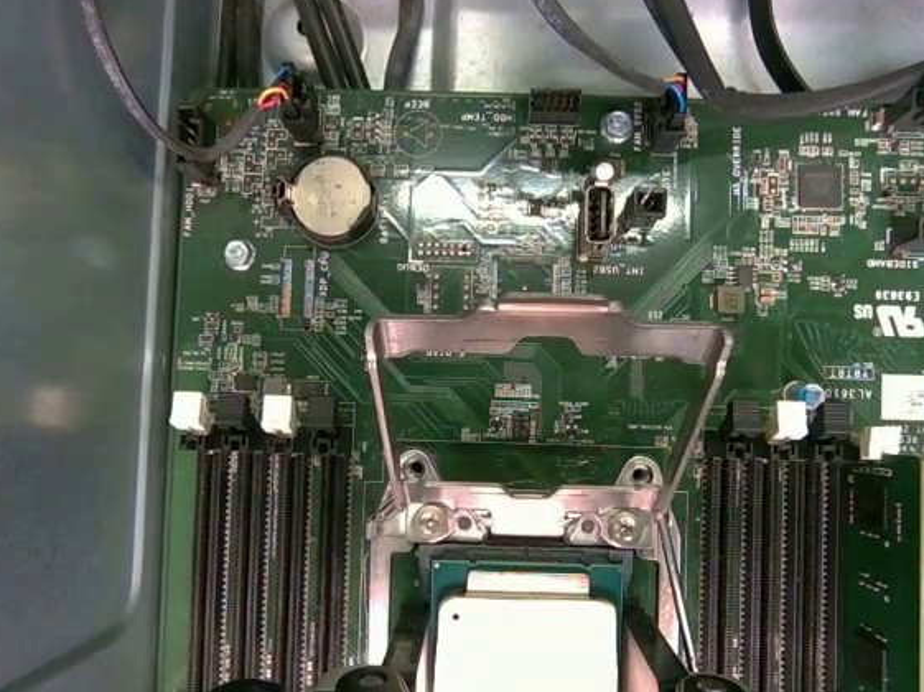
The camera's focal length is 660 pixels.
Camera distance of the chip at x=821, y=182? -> 0.164 meters
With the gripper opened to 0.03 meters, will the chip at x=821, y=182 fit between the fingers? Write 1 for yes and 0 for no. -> 1
